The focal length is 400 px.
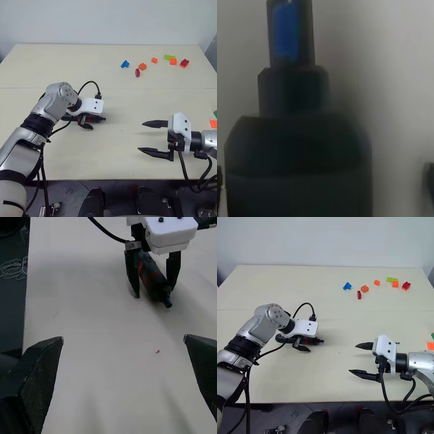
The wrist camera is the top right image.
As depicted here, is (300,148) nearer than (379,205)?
Yes

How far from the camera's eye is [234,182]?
0.275 feet

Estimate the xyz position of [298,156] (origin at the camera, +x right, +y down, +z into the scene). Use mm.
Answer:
(-5, 10, 80)

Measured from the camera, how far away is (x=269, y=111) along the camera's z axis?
0.087m

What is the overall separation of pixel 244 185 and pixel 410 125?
0.045 m

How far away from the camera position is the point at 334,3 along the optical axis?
102mm

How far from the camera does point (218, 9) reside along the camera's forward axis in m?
0.103

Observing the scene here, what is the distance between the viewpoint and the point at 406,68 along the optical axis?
0.102 m

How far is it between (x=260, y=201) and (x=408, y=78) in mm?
48

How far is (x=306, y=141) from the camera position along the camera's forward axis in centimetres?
8.2

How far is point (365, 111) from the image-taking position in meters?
0.103

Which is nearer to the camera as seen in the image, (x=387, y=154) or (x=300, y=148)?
(x=300, y=148)

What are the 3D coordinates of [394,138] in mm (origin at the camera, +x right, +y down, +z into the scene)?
(17, 8, 103)

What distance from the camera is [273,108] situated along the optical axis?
0.087m

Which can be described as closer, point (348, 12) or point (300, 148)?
point (300, 148)

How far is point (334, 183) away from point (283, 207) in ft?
0.037

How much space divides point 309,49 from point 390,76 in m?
0.025

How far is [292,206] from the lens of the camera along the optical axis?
7.8cm

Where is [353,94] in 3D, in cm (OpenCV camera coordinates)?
(0.7, -0.3, 10.3)

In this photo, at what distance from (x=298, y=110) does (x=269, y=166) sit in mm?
14

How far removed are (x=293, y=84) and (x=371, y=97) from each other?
1.00 inches
